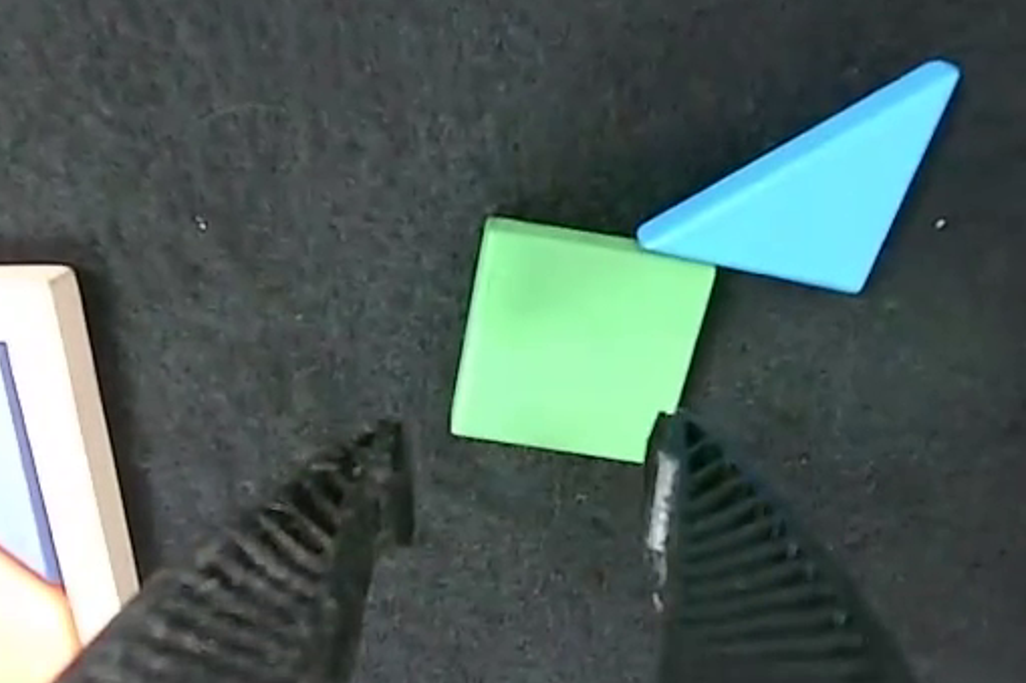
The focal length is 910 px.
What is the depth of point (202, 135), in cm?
14.6
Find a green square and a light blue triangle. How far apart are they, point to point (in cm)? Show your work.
Green square: pixel (579, 339), depth ≈ 14.4 cm
Light blue triangle: pixel (813, 190), depth ≈ 13.5 cm
Offset across the image ≈ 4.0 cm
Depth offset = 14.4 - 13.5 = 0.9 cm
Distance = √(offset across the image² + depth offset²) = √(4.0² + 0.9²) = 4.1 cm
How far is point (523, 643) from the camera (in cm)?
17.7
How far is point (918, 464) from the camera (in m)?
0.16
